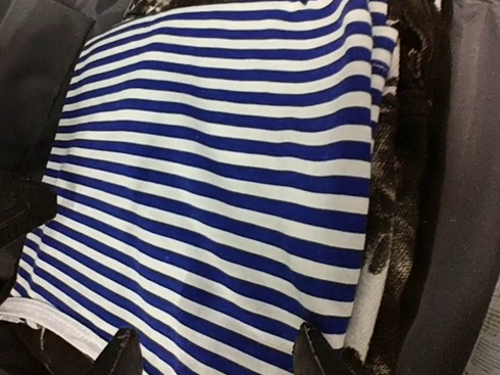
Gust hitting the dark patterned garment near (401, 186) on its centre-facing side: would it move left or right in the photo?
right
Tapping the dark patterned garment near (401, 186) on its right edge sends it which way, toward the centre or away from the centre of the image?
toward the centre
